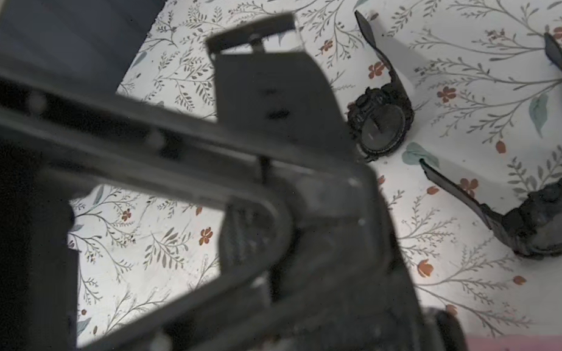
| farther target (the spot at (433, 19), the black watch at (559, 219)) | the spot at (433, 19) |
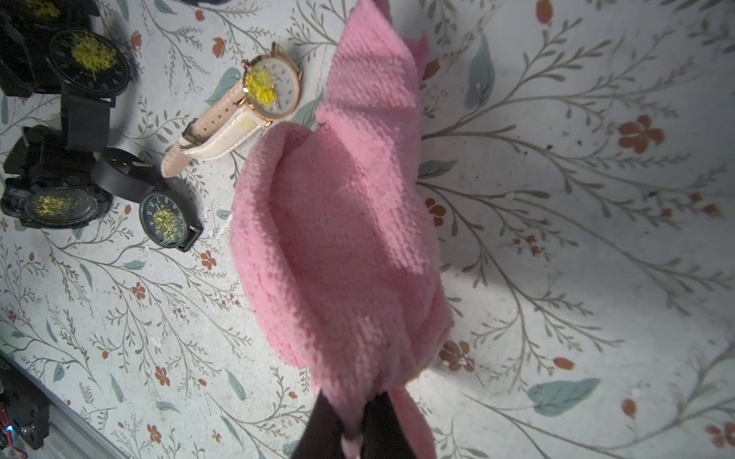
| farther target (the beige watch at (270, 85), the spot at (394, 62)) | the beige watch at (270, 85) |
